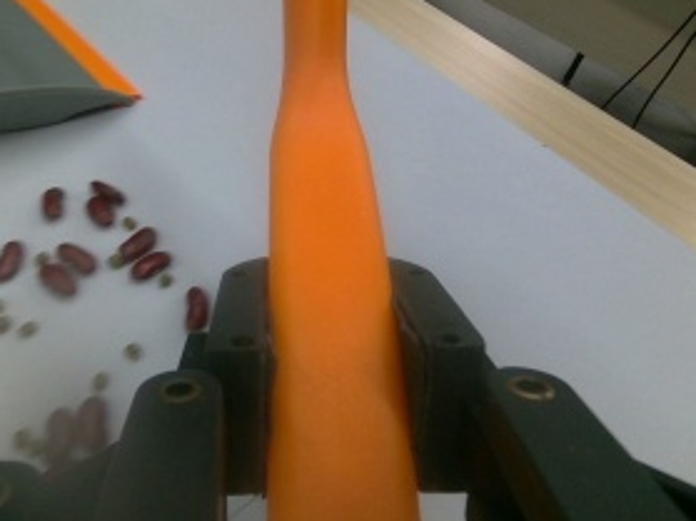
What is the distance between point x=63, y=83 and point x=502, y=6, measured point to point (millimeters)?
roughly 1322 millimeters
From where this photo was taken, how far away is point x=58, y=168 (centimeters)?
roughly 21.0 centimeters
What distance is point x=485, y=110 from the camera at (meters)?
roughly 0.300 meters
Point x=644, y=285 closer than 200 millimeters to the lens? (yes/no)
no
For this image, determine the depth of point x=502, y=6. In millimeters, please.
roughly 1347 millimeters
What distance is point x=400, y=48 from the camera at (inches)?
roughly 12.7 inches
